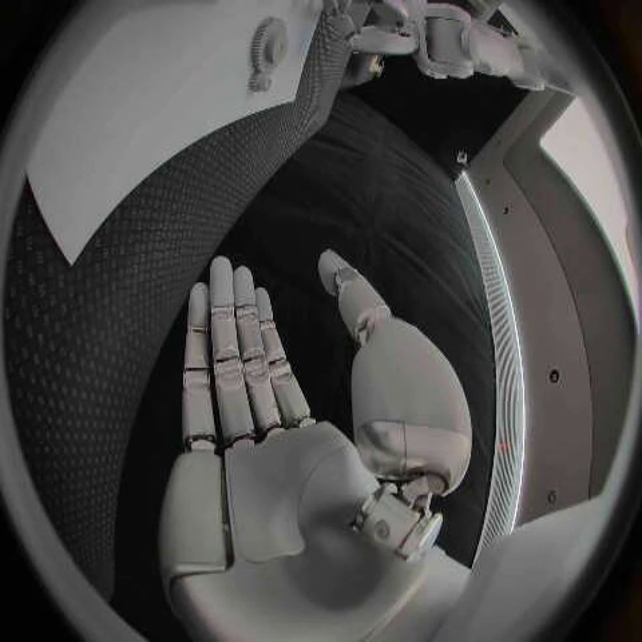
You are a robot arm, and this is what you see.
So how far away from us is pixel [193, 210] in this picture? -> 164 mm
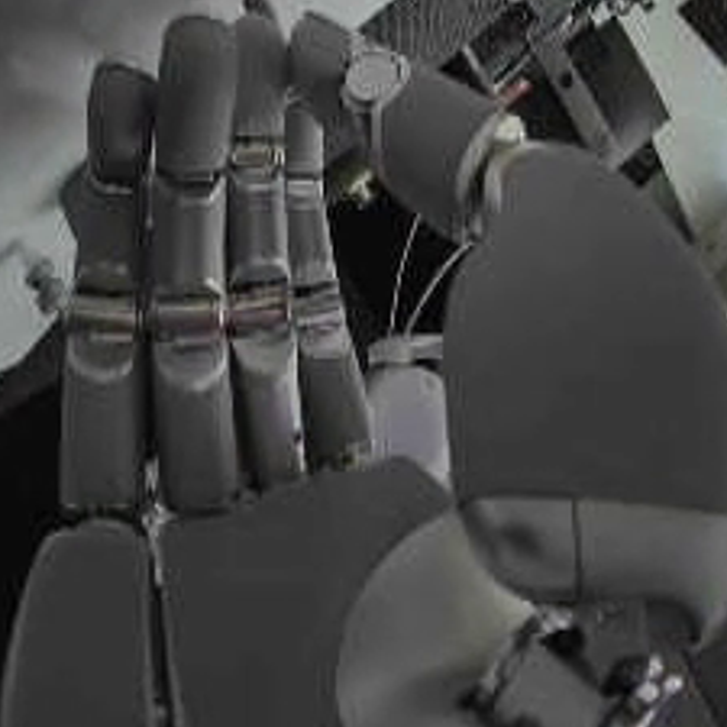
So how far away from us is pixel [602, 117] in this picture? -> 980 mm
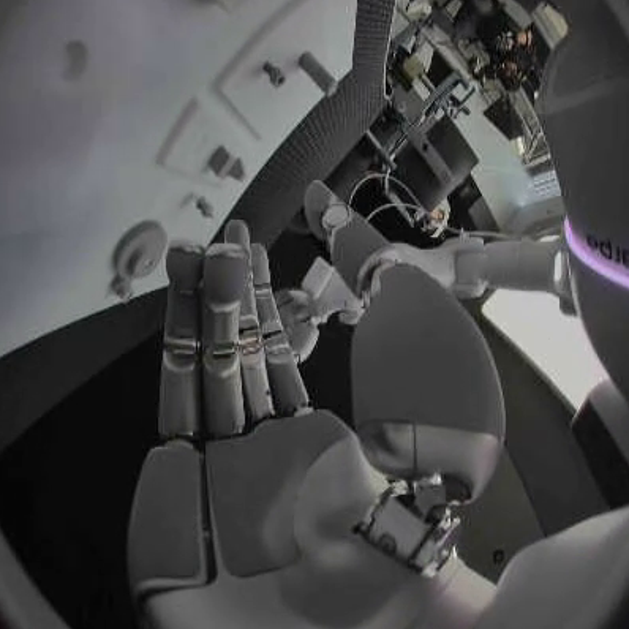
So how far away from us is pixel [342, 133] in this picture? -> 415 mm
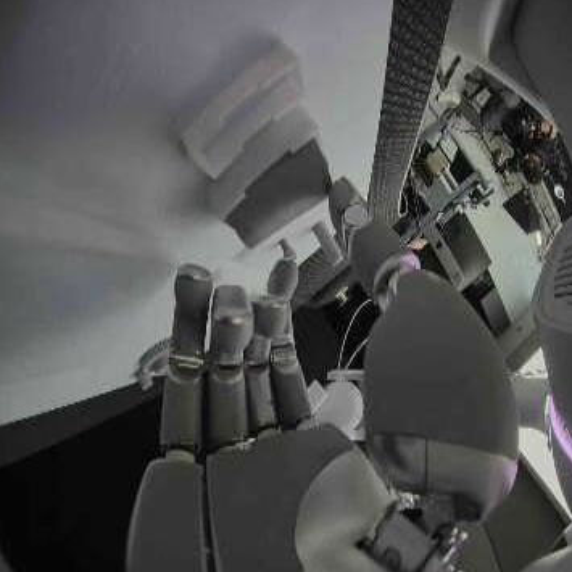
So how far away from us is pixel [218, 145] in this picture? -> 92 mm
